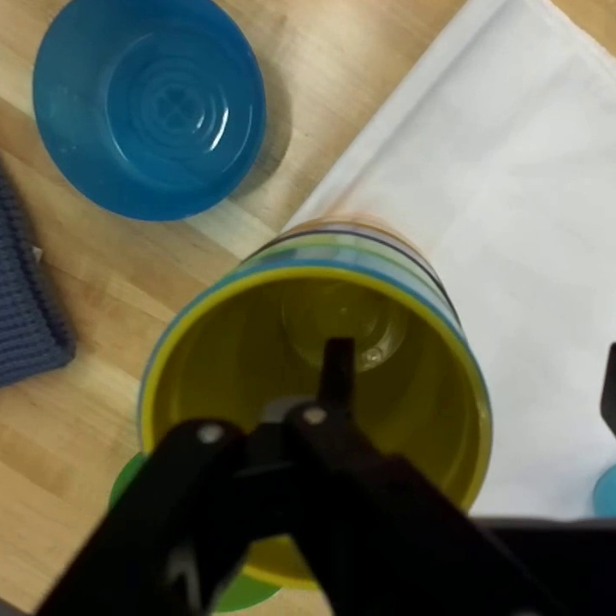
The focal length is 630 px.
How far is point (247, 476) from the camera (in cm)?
11.0
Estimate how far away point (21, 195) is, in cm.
39.0
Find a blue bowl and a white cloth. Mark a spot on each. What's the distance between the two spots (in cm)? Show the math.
Blue bowl: pixel (150, 91), depth ≈ 36.5 cm
White cloth: pixel (601, 236), depth ≈ 37.5 cm
Difference across the image ≈ 28.0 cm
Depth difference = 37.5 − 36.5 = 1.0 cm
Total distance = √(difference across the image² + depth difference²) = √(28.0² + 1.0²) = 28.0 cm
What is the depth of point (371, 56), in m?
0.354
